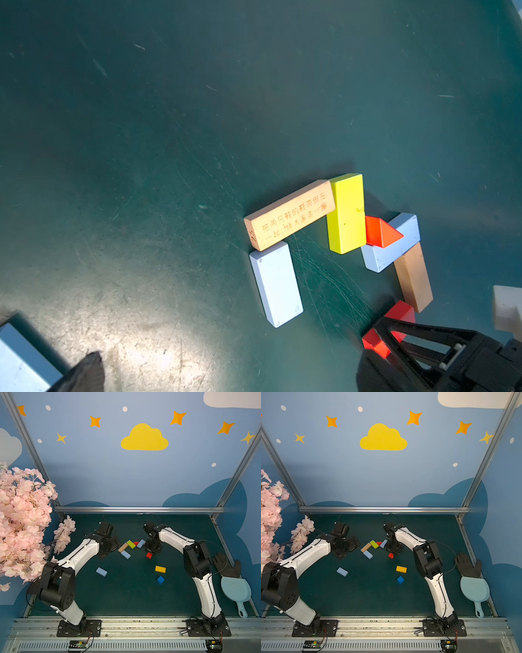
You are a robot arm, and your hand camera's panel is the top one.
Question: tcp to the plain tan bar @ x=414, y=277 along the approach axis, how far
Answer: 132mm

